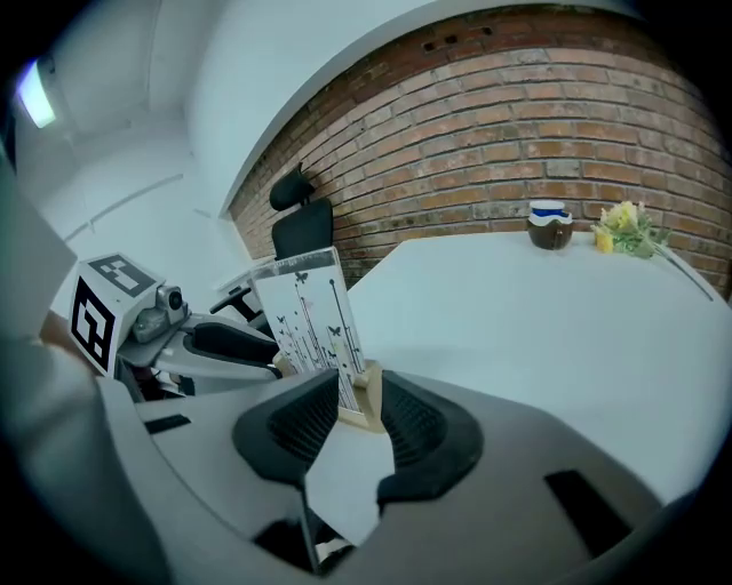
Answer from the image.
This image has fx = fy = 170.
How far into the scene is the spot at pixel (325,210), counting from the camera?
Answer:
It's 69 cm away.
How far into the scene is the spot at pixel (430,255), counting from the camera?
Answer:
It's 40 cm away.
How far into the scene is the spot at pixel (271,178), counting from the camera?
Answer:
It's 95 cm away.
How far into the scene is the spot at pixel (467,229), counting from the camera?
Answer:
It's 53 cm away.
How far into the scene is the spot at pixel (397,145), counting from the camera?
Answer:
It's 50 cm away.
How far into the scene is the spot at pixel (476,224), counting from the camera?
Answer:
It's 50 cm away.
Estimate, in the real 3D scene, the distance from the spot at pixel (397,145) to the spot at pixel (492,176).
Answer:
33 cm
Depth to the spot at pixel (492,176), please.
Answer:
The depth is 40 cm.
